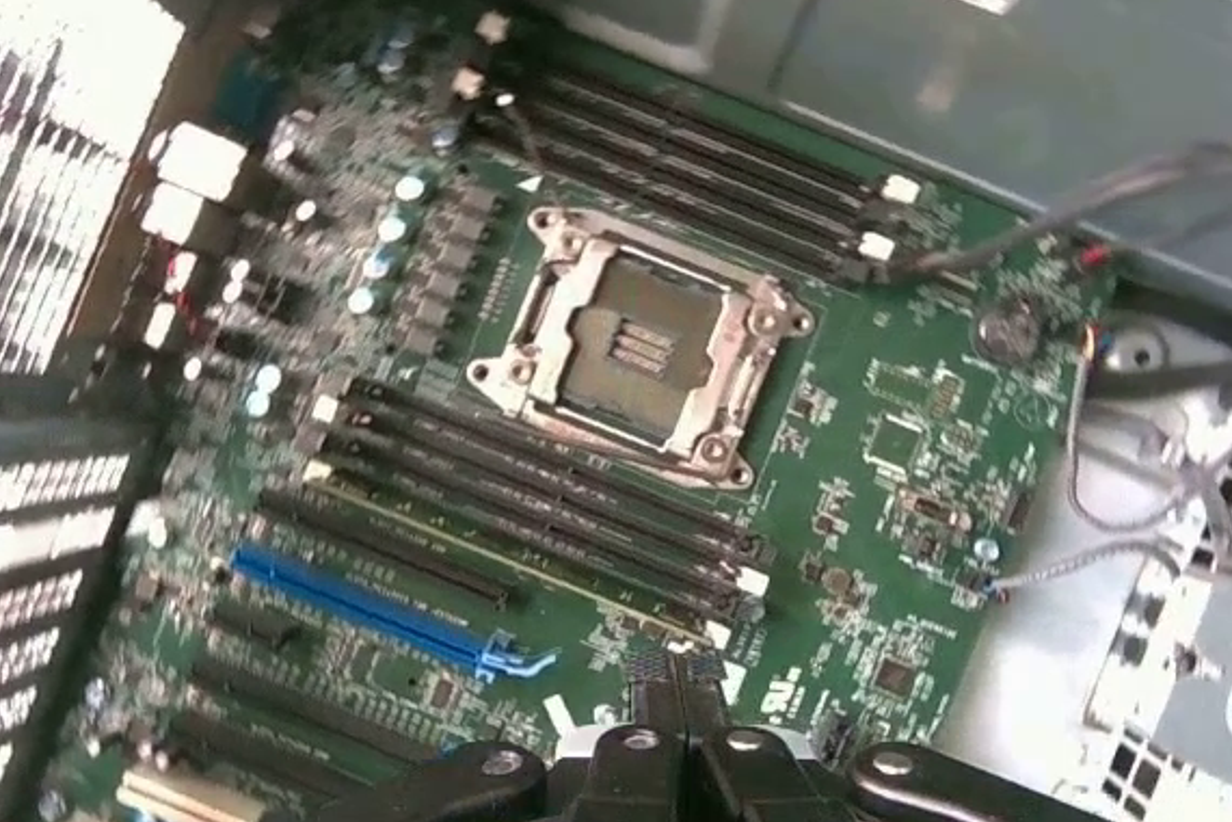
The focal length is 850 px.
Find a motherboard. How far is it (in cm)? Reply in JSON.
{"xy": [567, 388], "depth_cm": 28.8}
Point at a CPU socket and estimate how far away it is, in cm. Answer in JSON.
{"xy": [638, 355], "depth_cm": 28.9}
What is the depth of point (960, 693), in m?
0.297
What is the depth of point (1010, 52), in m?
0.205
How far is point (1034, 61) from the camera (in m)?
0.205
